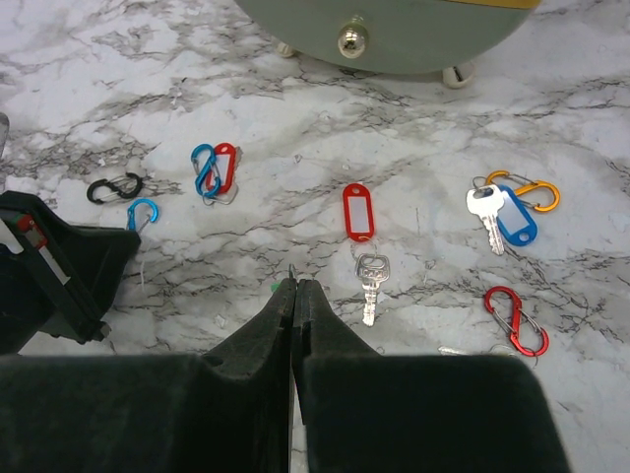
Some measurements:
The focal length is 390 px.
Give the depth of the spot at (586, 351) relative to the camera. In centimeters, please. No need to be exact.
Approximately 25 centimeters.
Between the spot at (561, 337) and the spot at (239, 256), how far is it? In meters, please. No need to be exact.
Approximately 0.24 meters.
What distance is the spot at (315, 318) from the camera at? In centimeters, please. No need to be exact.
Approximately 10 centimeters.
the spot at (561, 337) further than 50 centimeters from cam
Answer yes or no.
No.
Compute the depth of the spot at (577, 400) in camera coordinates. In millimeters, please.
Approximately 244 millimeters.
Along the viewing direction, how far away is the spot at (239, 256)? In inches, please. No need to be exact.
Approximately 12 inches.
